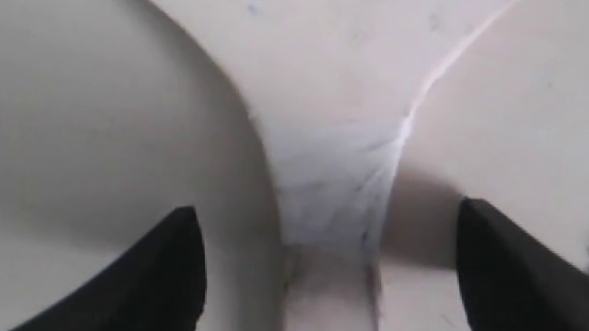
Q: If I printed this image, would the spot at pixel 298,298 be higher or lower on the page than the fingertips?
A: lower
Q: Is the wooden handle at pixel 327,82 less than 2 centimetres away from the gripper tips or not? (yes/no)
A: no
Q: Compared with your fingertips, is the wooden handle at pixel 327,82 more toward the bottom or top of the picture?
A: top
